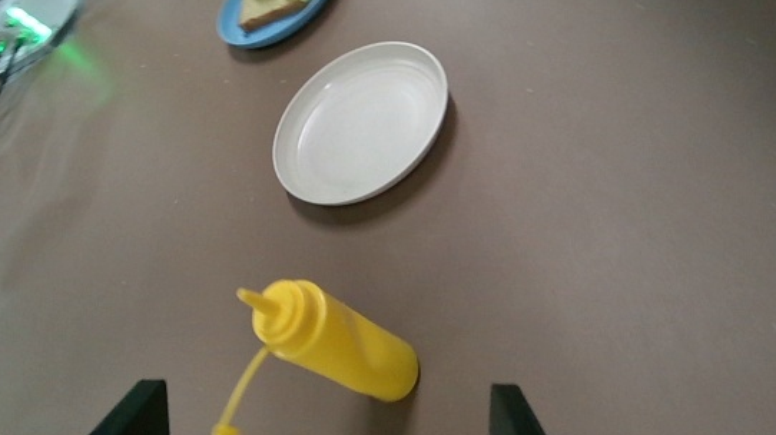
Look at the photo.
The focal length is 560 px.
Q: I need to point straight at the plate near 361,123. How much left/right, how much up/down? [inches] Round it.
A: Right: 0in and up: 3in
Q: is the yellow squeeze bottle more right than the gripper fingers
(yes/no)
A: No
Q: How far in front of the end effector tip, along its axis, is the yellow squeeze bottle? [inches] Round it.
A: Around 5in
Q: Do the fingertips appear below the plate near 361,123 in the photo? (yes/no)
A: Yes
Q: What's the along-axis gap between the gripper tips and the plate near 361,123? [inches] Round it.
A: Around 17in
